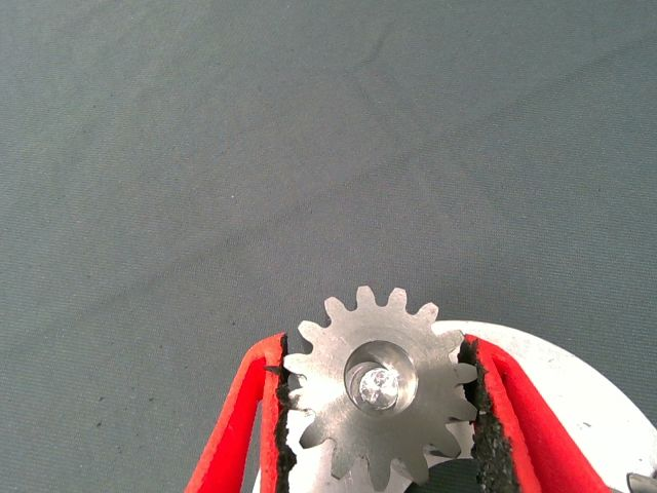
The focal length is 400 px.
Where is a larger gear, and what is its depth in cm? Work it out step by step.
Position in the image: (382, 390)
Edge pixels: (293, 404), (474, 368)
Size in the image = sqrt((474 - 293)^2 + (404 - 368)^2) = 185 px
Real size ≈ 3.8 cm
Depth = focal length * real size / size in the image = 400 * 3.8 / 185 = 8.2 cm
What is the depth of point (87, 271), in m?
0.162
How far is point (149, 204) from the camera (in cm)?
17.2
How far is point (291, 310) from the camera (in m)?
0.153
